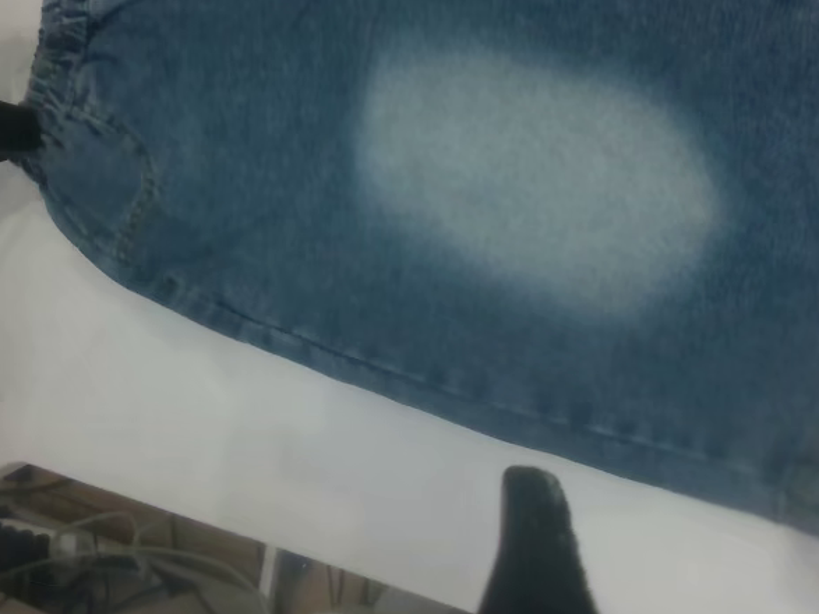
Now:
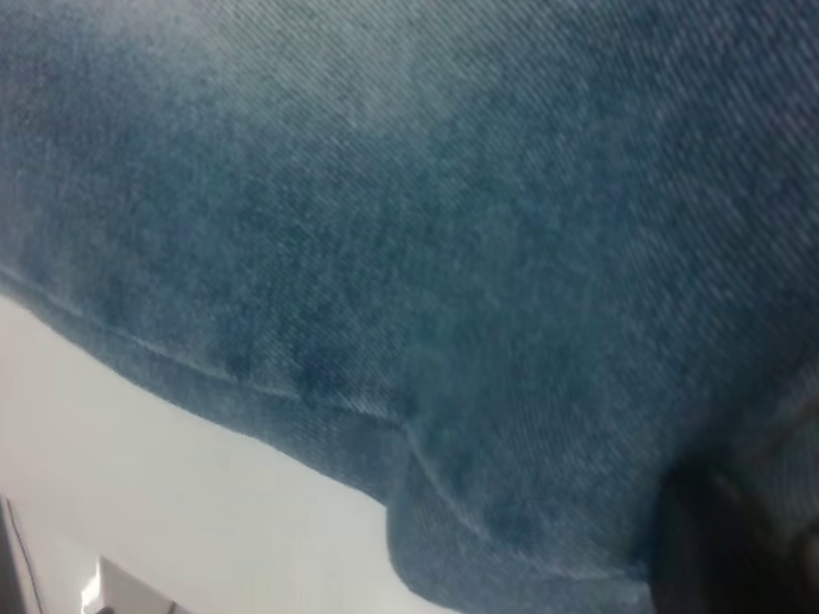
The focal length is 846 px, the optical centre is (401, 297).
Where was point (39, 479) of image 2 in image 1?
[328, 524]
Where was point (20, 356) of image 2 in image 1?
[337, 445]
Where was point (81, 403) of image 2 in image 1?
[379, 470]
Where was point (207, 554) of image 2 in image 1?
[453, 552]
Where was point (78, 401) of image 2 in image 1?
[377, 468]
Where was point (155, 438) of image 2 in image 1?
[430, 485]
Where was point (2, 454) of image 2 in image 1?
[299, 511]
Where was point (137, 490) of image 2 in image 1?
[409, 519]
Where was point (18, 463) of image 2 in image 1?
[312, 516]
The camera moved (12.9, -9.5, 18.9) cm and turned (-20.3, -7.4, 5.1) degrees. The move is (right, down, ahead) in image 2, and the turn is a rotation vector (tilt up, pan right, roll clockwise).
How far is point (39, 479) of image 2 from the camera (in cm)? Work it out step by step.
Same point in image 1: (328, 524)
Lens distortion: small
Without the rotation = (328, 524) rotated by (20.3, 7.4, -5.1) degrees = (446, 219)
Shift in x = 446 - 39 = 407 px
Pixels from centre = 446 - 401 = 45 px
Depth = (focal length * move right - pixels from centre * move ahead) / shift = (846 * 12.9 - 45 * 18.9) / 407 = (10913.4 - 850.5) / 407 = 10062.9 / 407 = 24.7 cm
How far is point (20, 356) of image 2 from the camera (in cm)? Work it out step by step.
Same point in image 1: (337, 445)
Lens distortion: small
Without the rotation = (337, 445) rotated by (20.3, 7.4, -5.1) degrees = (447, 142)
Shift in x = 447 - 20 = 427 px
Pixels from centre = 447 - 401 = 46 px
Depth = (focal length * move right - pixels from centre * move ahead) / shift = (846 * 12.9 - 46 * 18.9) / 427 = (10913.4 - 869.4) / 427 = 10044 / 427 = 23.5 cm
